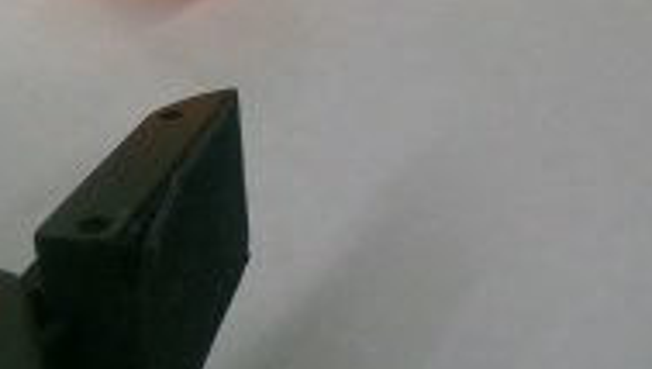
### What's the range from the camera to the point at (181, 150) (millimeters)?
Its depth is about 82 mm.

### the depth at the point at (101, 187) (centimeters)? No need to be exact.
The camera is 8 cm from the point at (101, 187).

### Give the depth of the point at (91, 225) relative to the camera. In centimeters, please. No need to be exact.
It's 7 cm away.

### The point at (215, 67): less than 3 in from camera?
no

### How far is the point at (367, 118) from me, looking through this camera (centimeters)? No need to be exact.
Its depth is about 17 cm.

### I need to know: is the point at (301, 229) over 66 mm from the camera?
yes

